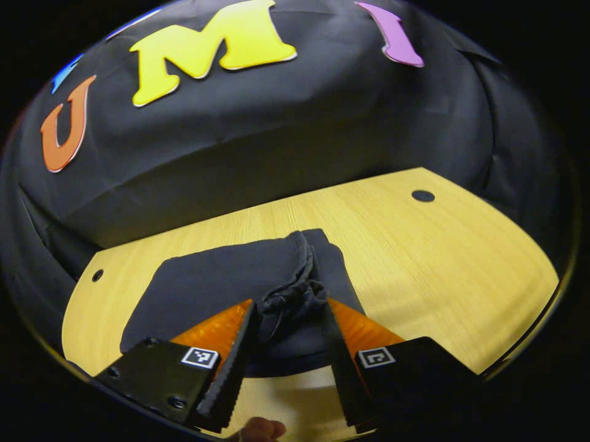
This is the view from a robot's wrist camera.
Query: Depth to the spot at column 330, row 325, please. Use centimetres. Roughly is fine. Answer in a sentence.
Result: The spot at column 330, row 325 has a depth from the camera of 10 cm.
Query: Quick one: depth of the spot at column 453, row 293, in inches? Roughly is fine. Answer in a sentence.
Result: Along the camera's viewing axis, the spot at column 453, row 293 is 7 in out.
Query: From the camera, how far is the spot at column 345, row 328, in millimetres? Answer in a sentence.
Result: The spot at column 345, row 328 lies at roughly 92 mm from the camera.
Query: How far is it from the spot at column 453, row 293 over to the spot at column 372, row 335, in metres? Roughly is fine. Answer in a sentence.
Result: The vector from the spot at column 453, row 293 to the spot at column 372, row 335 has a length of 0.18 m.
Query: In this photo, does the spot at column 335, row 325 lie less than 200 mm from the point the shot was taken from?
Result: yes
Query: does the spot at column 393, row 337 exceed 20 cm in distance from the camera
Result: no
